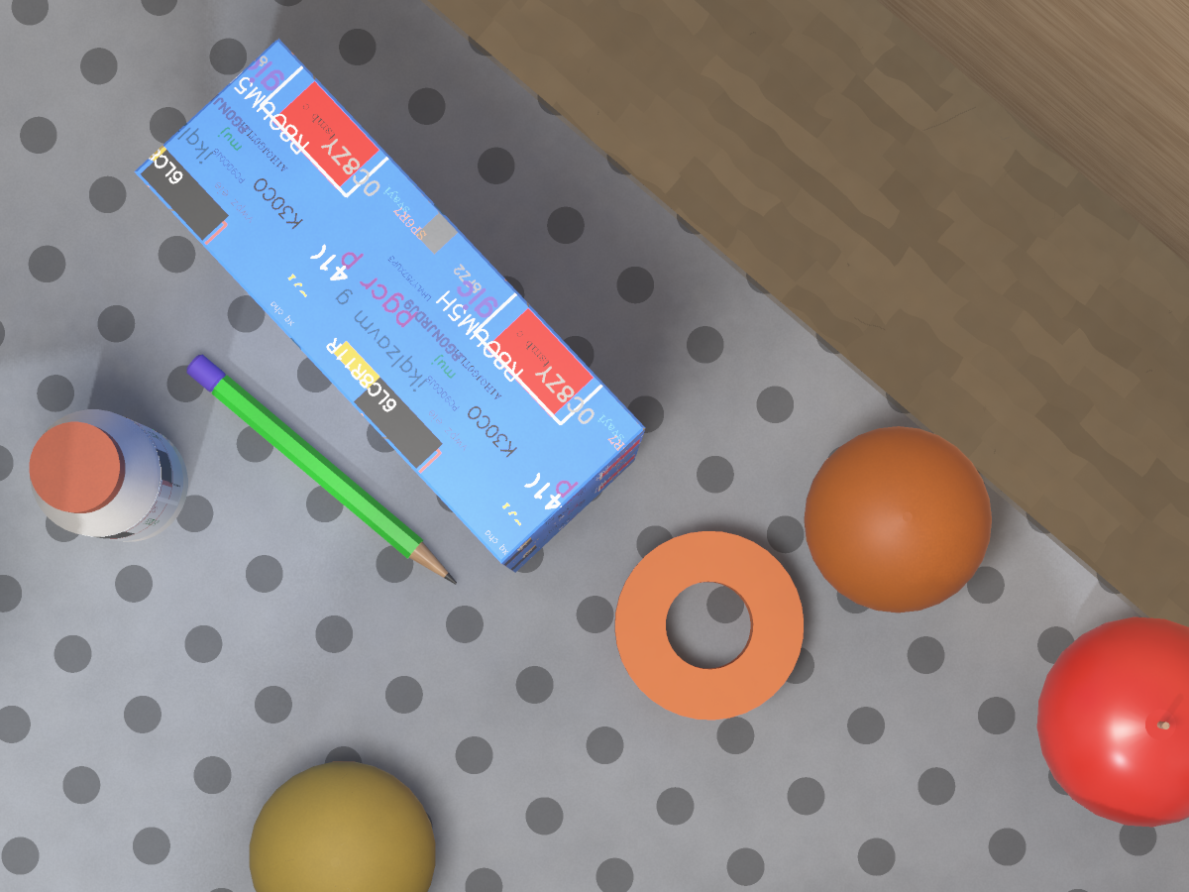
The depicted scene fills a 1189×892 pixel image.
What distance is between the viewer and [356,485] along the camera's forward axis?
115.4 cm

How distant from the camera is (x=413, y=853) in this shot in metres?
1.099

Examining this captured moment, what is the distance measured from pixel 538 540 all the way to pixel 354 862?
134mm

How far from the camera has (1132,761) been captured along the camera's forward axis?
1.089 meters

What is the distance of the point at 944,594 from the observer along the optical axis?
3.648ft

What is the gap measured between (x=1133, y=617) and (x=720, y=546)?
0.493 ft

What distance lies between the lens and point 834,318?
1828 millimetres

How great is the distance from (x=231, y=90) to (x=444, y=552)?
0.253 m

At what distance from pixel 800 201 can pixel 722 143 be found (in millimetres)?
57

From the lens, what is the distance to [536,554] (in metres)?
1.159

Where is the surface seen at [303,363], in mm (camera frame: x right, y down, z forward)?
(-108, -31, 1162)

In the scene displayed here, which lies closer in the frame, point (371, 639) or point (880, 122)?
point (371, 639)

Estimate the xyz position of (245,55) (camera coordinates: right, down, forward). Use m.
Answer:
(-0.131, -0.146, 1.168)

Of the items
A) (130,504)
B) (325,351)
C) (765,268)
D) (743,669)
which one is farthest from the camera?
(765,268)

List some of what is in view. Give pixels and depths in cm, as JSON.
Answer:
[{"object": "box", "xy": [394, 305], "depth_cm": 95.8}, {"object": "bottle", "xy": [107, 477], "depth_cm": 103.3}]

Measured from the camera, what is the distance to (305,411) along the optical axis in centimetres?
116.1

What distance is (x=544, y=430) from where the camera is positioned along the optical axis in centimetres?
95.7

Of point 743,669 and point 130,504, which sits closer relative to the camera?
point 130,504
